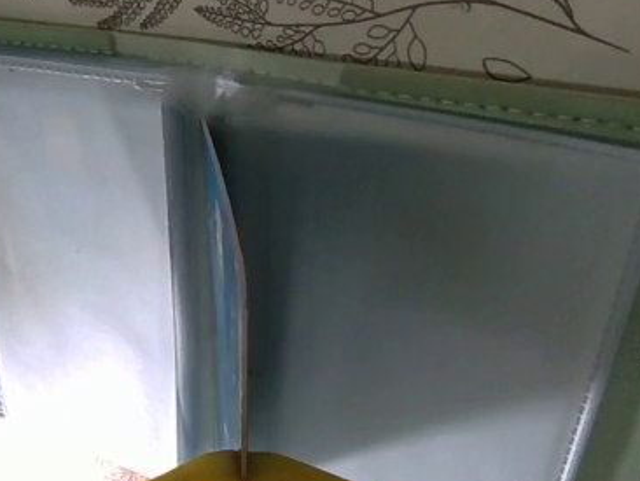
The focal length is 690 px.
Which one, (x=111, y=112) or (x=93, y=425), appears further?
(x=93, y=425)

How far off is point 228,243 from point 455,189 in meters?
0.039

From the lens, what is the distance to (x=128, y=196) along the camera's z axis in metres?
0.128

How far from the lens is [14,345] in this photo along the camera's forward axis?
0.160 metres

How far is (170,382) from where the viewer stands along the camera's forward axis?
5.67 inches

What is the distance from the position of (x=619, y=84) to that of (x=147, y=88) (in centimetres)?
7.3

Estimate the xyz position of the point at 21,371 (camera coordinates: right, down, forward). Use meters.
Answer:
(-0.074, 0.033, 0.164)

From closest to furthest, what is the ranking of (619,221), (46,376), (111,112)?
(619,221), (111,112), (46,376)

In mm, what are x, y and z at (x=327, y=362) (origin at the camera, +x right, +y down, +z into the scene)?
(1, 22, 127)

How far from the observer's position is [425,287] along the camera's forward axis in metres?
0.114

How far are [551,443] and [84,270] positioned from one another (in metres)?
0.094

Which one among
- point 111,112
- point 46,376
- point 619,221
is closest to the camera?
point 619,221

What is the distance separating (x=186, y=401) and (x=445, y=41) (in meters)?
0.089

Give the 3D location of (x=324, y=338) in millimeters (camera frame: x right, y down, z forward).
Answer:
(1, 18, 125)

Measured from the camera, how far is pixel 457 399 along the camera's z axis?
11.9 cm

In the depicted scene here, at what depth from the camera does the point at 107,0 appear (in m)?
0.116

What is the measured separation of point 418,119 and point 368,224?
20 mm

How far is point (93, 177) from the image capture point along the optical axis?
0.427 ft

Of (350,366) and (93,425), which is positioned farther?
(93,425)

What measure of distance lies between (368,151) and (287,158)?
1.4 centimetres

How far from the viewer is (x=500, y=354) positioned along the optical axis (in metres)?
0.112

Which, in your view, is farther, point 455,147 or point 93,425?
point 93,425

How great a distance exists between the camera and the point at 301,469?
0.084m
